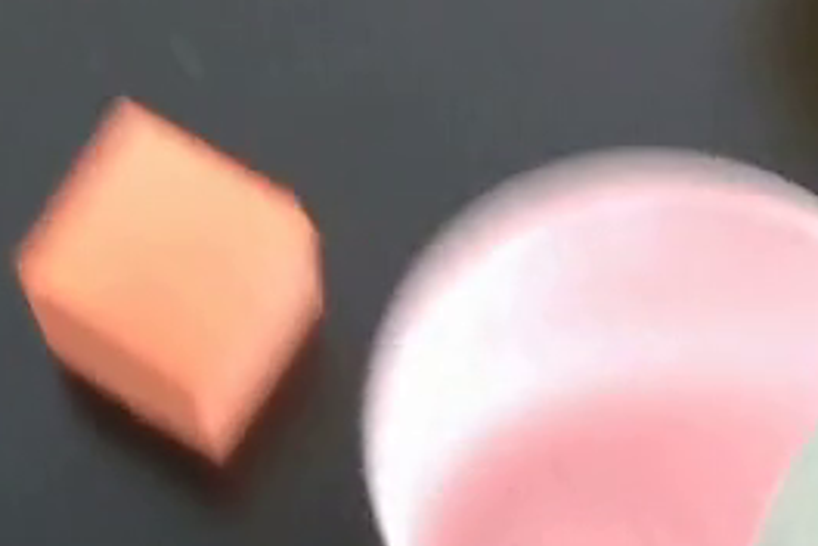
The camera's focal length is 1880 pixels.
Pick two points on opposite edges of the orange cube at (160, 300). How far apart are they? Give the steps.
True span: about 4.9 cm
Edge pixels: (99, 392), (247, 170)
Span in pixels = sqrt((247 - 99)^2 + (392 - 170)^2) = 267 px
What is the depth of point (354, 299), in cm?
35.1
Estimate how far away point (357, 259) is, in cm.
35.5
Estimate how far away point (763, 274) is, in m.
0.292
